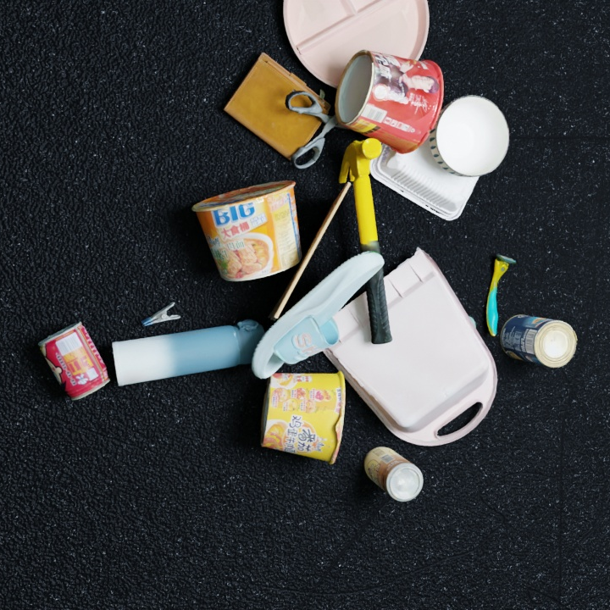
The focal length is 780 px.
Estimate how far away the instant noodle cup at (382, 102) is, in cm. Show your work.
Edges: (335, 102), (442, 102)
Actual size parallel to the image plane ≈ 15.4 cm
Size in the image = 442 - 335 = 107 px
Depth = focal length × actual size / size in the image = 780 × 15.4 / 107 = 112.3 cm
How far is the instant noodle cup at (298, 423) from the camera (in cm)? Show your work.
Edges: (329, 373), (329, 463)
Actual size parallel to the image plane ≈ 13.4 cm
Size in the image = 463 - 373 = 90 px
Depth = focal length × actual size / size in the image = 780 × 13.4 / 90 = 116.1 cm
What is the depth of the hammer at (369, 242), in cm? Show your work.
Edges: (360, 140), (371, 342)
Actual size parallel to the image plane ≈ 30.0 cm
Size in the image = √((371 - 360)² + (342 - 140)²) = 202 px
Depth = focal length × actual size / size in the image = 780 × 30.0 / 202 = 115.8 cm
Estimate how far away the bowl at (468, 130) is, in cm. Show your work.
Edges: (468, 95), (468, 176)
Actual size parallel to the image plane ≈ 12.0 cm
Size in the image = 176 - 95 = 81 px
Depth = focal length × actual size / size in the image = 780 × 12.0 / 81 = 115.6 cm
